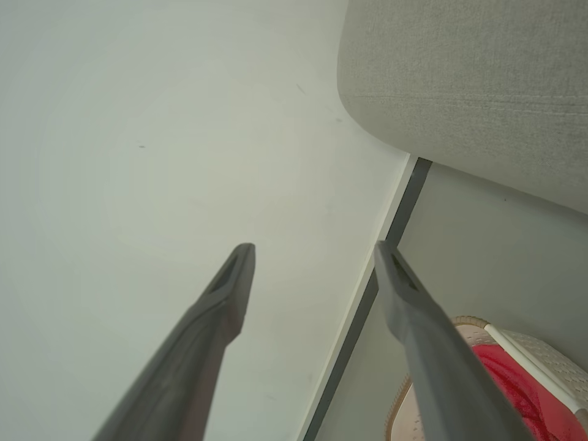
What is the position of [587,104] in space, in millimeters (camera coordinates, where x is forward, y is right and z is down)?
(142, 153, -62)

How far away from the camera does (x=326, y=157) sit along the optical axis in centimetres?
65.4

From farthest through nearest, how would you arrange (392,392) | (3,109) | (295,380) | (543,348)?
(295,380) → (392,392) → (3,109) → (543,348)

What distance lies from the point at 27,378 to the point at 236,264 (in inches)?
35.65

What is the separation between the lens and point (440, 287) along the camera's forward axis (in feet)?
1.938

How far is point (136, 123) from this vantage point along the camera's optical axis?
0.569 metres

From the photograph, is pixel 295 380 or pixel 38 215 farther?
pixel 295 380

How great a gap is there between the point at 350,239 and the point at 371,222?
68mm

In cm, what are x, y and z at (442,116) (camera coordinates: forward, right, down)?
(25.9, 13.1, -9.2)

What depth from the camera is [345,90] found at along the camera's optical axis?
0.437 meters

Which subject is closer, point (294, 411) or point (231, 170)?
point (231, 170)

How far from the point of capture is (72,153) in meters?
0.567

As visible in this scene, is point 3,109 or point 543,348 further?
point 3,109

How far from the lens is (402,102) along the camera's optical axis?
0.307 m

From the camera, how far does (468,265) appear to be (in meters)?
0.536

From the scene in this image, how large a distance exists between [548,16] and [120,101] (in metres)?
0.594

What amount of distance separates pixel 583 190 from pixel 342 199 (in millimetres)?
521

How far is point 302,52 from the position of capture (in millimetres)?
578

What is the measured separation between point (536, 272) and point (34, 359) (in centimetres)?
101.3

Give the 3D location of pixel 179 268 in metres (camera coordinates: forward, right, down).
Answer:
(0.677, -0.247, 0.105)

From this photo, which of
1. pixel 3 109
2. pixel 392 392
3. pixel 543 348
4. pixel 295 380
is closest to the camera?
pixel 543 348

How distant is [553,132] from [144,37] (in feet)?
1.926

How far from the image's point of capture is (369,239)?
0.743m
